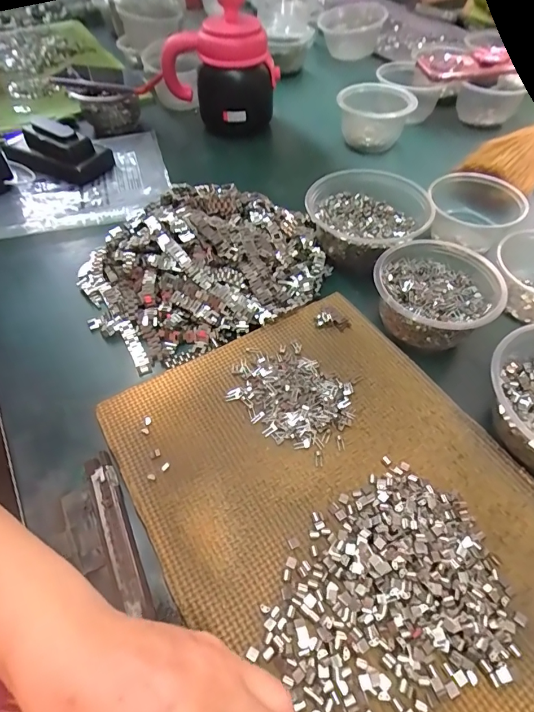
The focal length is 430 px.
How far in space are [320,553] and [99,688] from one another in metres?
0.15

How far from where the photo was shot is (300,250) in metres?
0.46

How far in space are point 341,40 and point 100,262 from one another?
27.75 inches

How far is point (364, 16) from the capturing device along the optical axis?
3.023ft

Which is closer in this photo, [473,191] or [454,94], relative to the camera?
[473,191]

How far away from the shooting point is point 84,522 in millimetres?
312

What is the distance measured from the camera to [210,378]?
1.257ft

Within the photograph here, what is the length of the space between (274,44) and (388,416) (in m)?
0.68

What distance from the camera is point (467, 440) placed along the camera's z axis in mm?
346

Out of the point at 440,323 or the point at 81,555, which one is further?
the point at 440,323

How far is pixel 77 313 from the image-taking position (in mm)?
449

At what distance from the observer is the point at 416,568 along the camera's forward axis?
0.910ft

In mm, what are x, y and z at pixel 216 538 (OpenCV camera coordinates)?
(-35, 127, 300)

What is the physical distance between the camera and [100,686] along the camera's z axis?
0.18 m

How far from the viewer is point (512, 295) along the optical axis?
0.45 metres

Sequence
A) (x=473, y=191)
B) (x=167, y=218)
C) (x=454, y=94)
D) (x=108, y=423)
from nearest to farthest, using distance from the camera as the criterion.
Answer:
(x=108, y=423)
(x=167, y=218)
(x=473, y=191)
(x=454, y=94)

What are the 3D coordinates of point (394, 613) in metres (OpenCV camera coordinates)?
(0.079, 0.160, 0.267)

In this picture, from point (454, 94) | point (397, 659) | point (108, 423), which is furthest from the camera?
point (454, 94)

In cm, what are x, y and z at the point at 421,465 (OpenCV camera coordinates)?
(12.0, 8.5, 33.4)

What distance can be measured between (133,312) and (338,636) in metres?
0.32

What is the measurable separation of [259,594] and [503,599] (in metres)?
0.15

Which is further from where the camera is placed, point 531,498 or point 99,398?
point 99,398

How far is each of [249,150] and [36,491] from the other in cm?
52.9
